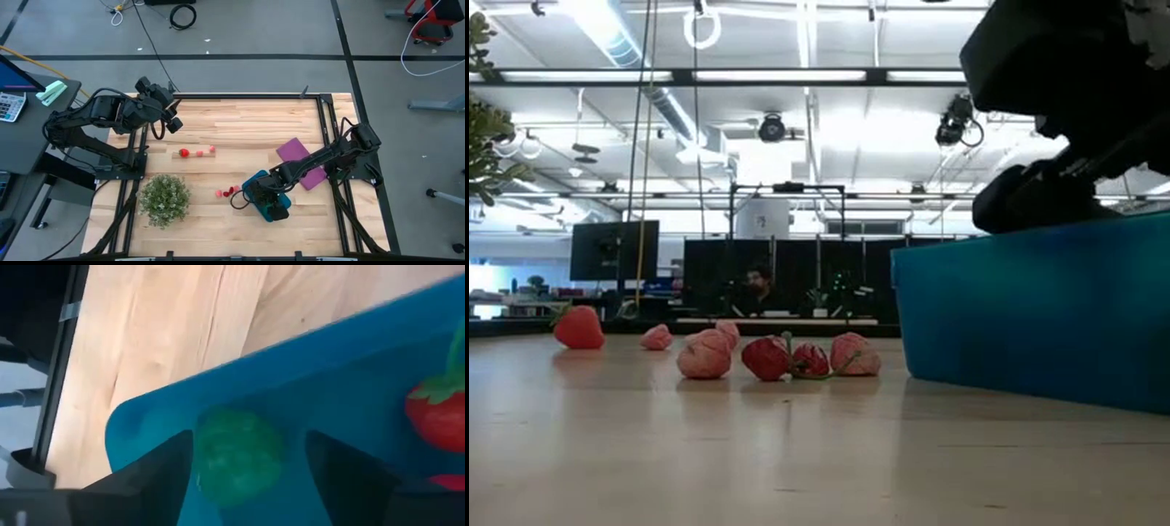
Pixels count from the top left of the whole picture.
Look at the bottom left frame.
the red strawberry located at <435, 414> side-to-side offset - Right 7.8 cm
